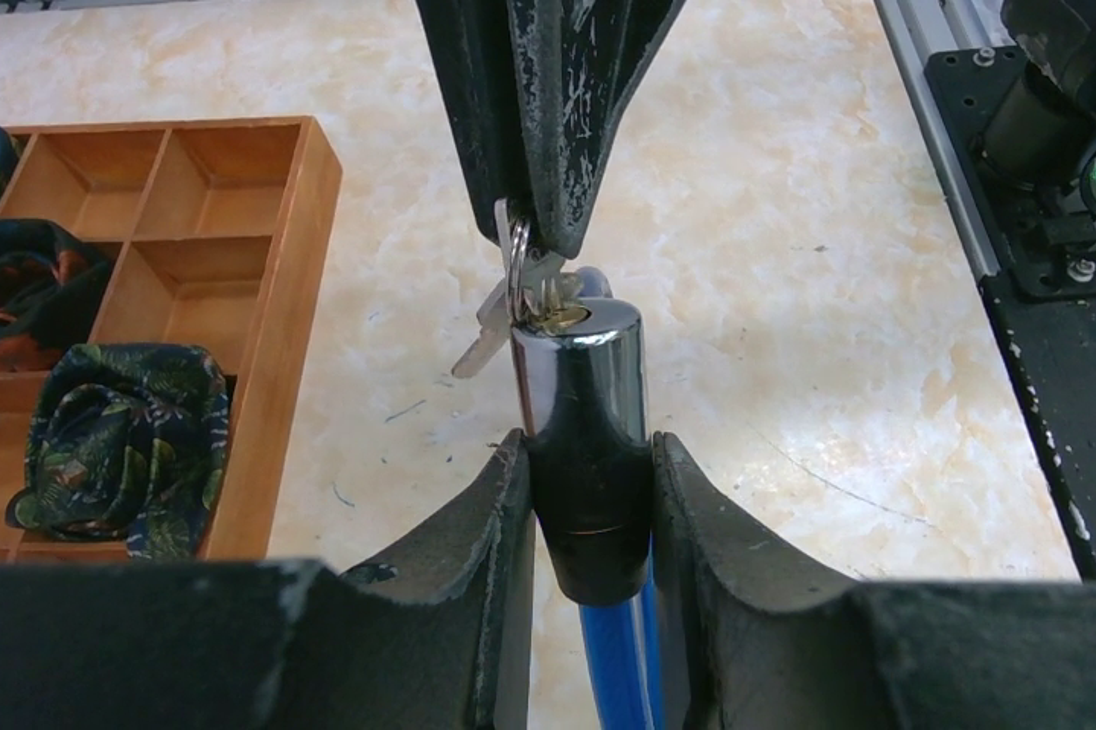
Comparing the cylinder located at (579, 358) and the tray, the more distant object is the tray.
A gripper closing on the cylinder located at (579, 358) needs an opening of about 2.2 centimetres.
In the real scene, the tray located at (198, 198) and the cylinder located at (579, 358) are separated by 41.7 centimetres, point to point.
